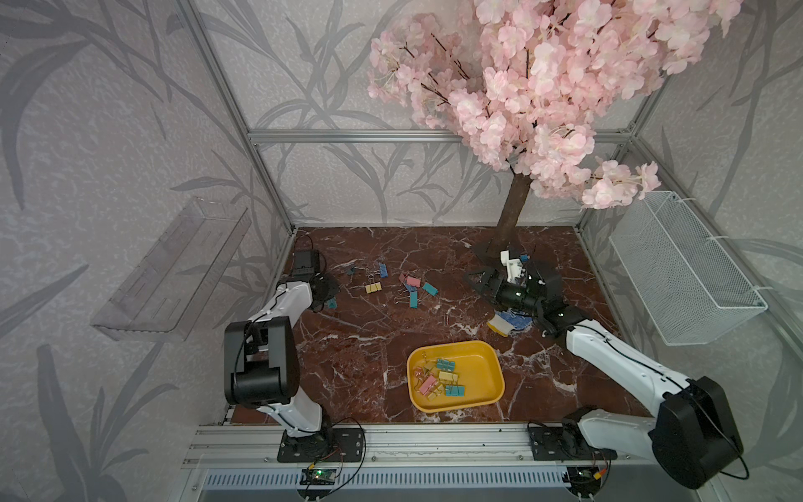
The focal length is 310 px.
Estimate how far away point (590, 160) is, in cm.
51.8
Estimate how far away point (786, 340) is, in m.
0.55
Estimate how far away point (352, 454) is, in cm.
73.4
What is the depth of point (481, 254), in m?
1.14
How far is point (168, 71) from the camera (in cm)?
69.2
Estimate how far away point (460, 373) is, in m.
0.85
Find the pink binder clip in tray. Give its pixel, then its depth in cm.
(430, 380), 82.4 cm
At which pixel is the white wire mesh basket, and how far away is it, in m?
(700, 296), 0.610 m
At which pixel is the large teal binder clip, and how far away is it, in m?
(427, 286), 1.043 m
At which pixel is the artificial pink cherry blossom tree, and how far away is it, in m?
(516, 87), 0.481 m
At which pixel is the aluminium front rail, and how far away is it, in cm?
(452, 444), 76.5 cm
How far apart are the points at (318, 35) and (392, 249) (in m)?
0.68
